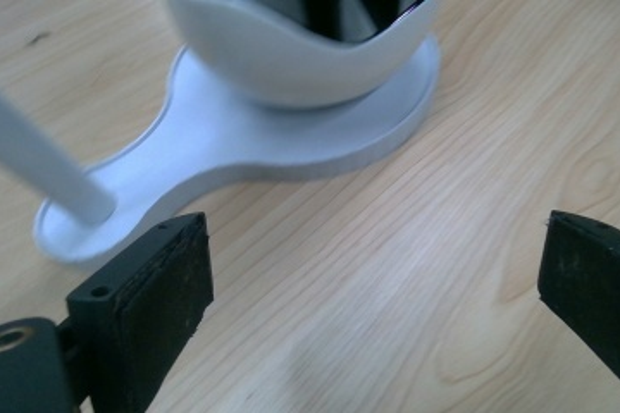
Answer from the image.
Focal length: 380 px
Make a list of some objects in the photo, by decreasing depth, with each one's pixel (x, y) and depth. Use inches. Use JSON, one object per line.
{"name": "white plastic stand", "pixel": [205, 136], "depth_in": 8.1}
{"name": "white bowl", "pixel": [262, 52], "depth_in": 5.9}

